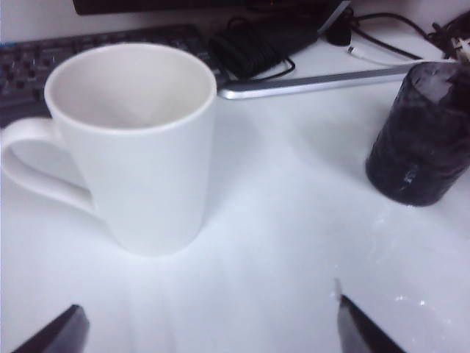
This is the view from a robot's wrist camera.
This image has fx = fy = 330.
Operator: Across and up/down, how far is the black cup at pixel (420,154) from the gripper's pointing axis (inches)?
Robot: Right: 5.6 inches / down: 1.1 inches
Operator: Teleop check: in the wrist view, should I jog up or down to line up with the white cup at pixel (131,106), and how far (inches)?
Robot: Up: 0.5 inches
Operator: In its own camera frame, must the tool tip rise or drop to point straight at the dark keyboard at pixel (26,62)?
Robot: Up
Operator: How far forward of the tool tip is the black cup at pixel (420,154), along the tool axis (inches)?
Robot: 6.5 inches
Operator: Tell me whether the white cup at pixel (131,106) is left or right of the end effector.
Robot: Left
